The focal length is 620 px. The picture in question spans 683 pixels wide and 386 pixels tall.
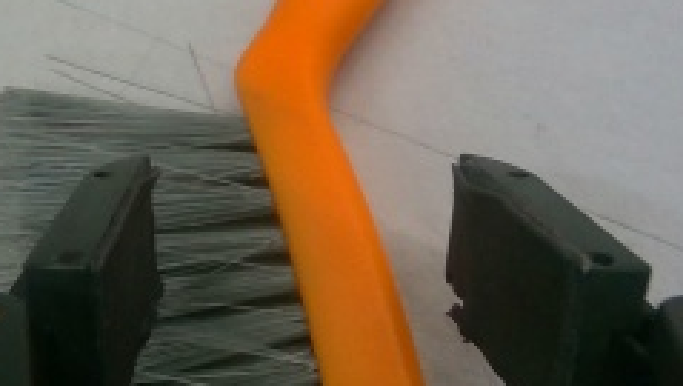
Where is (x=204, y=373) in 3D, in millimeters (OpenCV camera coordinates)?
(-22, 29, 99)

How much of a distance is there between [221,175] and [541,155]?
0.216ft

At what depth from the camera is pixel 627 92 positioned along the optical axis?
139 millimetres

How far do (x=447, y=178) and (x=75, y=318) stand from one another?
0.087m

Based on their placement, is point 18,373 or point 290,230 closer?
point 18,373

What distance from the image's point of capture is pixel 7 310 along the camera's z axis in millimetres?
63

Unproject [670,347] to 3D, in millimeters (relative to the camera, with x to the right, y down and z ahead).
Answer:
(32, 15, 68)

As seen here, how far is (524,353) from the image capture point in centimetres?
8.3

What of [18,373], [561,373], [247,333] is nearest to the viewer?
[18,373]

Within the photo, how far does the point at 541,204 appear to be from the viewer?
8.6 centimetres

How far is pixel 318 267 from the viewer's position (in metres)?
0.099

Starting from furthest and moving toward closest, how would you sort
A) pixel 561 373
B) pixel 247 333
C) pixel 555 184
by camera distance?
1. pixel 555 184
2. pixel 247 333
3. pixel 561 373

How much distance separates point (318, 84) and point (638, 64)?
2.74 inches

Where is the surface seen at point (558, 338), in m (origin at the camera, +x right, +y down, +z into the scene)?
(0.024, 0.017, 0.076)

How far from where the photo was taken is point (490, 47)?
14.5 centimetres

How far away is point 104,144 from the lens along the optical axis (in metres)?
0.134

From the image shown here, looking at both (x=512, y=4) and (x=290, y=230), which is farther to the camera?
(x=512, y=4)

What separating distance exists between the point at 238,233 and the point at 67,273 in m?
0.051

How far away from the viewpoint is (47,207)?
0.132 m

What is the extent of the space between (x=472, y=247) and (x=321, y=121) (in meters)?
0.037

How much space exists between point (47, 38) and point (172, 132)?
2.03 inches

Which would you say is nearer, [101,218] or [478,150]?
[101,218]

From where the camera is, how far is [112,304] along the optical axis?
71mm
